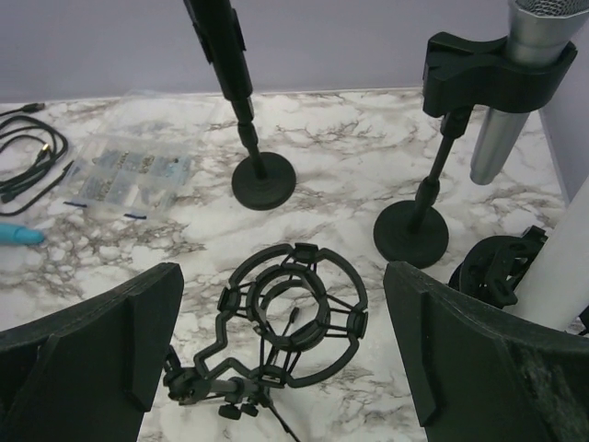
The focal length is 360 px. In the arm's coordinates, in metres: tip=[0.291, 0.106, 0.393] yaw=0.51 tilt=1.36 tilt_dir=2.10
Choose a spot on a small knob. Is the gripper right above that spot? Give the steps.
Small knob: at (230, 412)
Going straight down, the gripper lands at: (304, 322)
Gap right in the picture ≈ -0.101 m
Gap up in the picture ≈ -0.050 m
Picture right, in the arm's axes = (cos(yaw), sin(yaw)) = (cos(0.51), sin(0.51)) = (0.873, 0.488)
Picture up, in the arm's axes = (-sin(yaw), cos(yaw)) = (-0.488, 0.873)
Move = gap right × picture right + gap up × picture up = -0.101 × (0.873, 0.488) + (-0.050) × (-0.488, 0.873) = (-0.064, -0.093) m
Target = tip + move = (0.291, 0.106) + (-0.064, -0.093) = (0.227, 0.013) m
Length of the move = √((-0.064)² + (-0.093)²) = 0.113 m
Lined up (within 0.02 m)? 0.113 ≥ 0.02, so no
